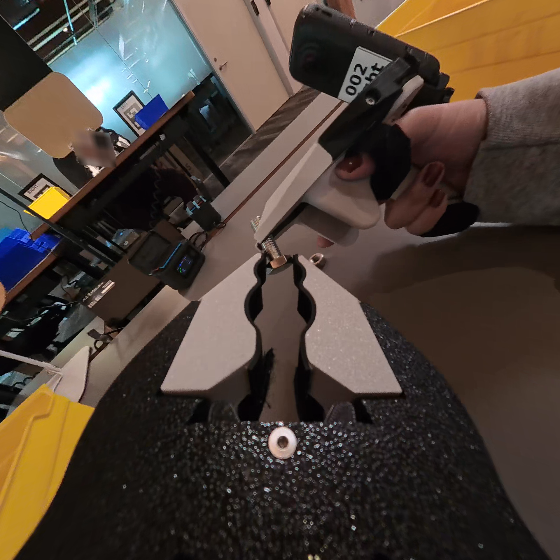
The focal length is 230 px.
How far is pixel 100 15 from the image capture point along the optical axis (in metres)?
2.577

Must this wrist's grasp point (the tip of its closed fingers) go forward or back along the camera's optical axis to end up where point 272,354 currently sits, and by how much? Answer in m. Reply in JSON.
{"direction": "forward", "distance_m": 0.074}

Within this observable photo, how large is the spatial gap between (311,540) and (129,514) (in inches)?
1.23

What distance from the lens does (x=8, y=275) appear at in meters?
1.297

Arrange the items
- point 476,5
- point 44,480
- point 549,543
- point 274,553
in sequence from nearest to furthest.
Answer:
point 274,553, point 549,543, point 44,480, point 476,5

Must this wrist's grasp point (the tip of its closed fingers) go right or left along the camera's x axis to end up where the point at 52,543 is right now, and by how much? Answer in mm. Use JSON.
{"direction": "left", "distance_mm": 39}

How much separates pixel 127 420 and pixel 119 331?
0.529 m

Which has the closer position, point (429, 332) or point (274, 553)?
point (274, 553)

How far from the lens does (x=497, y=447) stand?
11.9cm

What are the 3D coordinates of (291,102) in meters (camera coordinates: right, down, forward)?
(0.182, -2.803, 3.711)

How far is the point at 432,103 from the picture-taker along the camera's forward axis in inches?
6.72

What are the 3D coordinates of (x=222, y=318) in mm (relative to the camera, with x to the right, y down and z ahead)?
(-21, 14, 87)

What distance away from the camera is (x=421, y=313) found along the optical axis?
176mm

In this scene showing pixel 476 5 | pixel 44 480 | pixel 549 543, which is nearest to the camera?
pixel 549 543

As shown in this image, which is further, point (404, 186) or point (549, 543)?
point (404, 186)

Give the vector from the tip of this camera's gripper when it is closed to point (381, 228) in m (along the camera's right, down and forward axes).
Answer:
(0.107, -0.039, 0.096)

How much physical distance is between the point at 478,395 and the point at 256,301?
0.455ft

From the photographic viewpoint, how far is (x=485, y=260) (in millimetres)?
174

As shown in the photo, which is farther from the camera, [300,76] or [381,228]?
[381,228]

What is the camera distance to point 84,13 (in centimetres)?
251.9

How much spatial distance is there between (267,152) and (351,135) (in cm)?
55.7

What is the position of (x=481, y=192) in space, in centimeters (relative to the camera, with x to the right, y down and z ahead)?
(13.3, -5.8, 15.6)

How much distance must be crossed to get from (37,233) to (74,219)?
176mm

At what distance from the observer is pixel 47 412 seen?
194 mm

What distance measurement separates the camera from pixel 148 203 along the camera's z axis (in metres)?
1.523

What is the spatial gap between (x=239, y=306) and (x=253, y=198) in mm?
434

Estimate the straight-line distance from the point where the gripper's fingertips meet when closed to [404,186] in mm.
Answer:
100
